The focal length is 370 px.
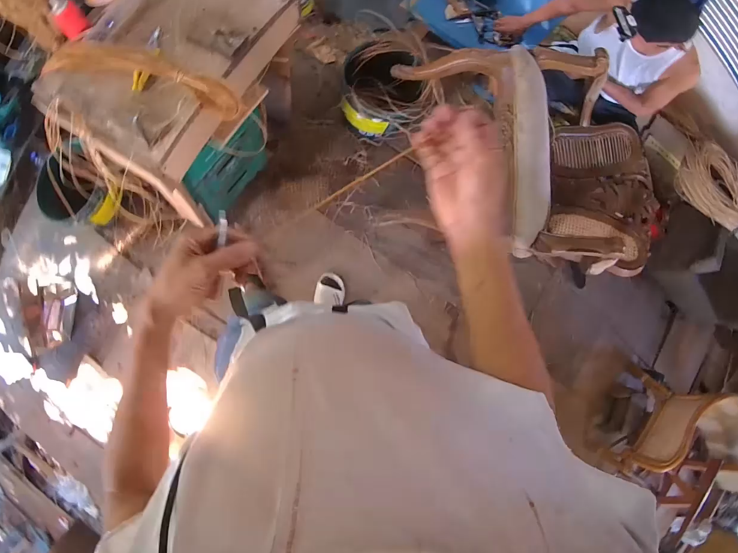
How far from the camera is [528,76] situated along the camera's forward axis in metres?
0.840

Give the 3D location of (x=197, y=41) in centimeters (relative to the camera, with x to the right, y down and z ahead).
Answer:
(-34.4, -48.1, 57.7)

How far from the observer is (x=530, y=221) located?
83.8cm

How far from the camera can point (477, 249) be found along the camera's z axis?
1.160 ft

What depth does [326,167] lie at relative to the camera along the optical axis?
1.413m

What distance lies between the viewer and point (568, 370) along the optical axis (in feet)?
5.245

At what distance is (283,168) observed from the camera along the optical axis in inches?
55.48

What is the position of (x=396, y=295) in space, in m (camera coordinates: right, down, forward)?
(0.111, 0.076, 1.461)

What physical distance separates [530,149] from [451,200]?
63.2cm

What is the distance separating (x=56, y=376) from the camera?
1258 mm

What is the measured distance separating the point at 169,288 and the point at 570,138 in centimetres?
144.5

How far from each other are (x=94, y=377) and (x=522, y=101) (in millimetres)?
1920

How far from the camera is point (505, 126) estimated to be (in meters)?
0.859

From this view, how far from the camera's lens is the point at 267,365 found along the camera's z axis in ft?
1.024

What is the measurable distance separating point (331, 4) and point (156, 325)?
1.755 metres

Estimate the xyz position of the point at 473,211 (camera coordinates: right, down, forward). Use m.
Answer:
(0.101, -0.062, 0.341)
